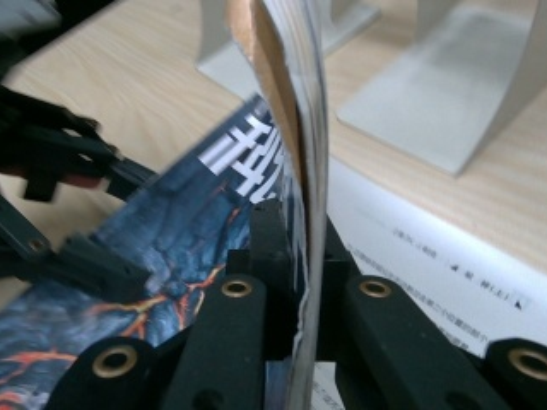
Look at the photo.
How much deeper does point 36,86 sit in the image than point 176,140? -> 4.0 inches
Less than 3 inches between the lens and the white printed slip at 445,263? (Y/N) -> N
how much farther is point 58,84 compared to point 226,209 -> 5.9 inches
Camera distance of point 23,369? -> 6.6 inches
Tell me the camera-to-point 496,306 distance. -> 6.0 inches
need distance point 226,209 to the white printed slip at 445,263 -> 4.3 inches
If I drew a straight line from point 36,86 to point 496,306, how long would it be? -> 16.5 inches
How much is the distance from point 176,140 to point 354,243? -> 5.7 inches
